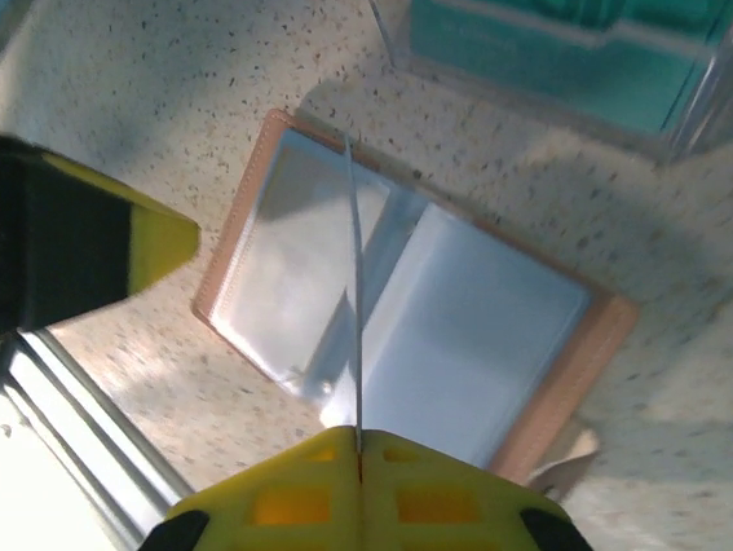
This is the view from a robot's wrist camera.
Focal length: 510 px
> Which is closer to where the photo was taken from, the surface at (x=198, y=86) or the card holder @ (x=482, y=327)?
the card holder @ (x=482, y=327)
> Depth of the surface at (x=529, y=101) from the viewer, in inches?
about 6.6in
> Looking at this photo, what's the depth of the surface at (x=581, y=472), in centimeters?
about 16.5cm
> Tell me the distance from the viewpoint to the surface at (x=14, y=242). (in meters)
about 0.160m
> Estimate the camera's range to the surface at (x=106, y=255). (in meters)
about 0.174m
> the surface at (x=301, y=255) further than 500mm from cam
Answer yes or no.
no
